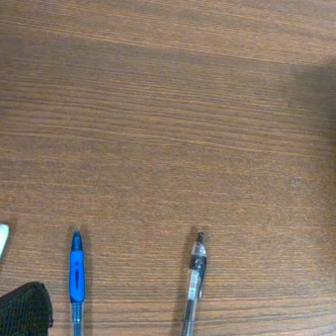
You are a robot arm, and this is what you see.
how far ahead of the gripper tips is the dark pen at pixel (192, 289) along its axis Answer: Estimated 14.0 centimetres.
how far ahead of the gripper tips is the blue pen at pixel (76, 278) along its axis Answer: Estimated 13.1 centimetres.
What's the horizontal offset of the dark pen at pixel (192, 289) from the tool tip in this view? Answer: About 1.8 centimetres left.
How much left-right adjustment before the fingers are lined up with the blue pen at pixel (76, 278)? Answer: Looks like 11.0 centimetres left.
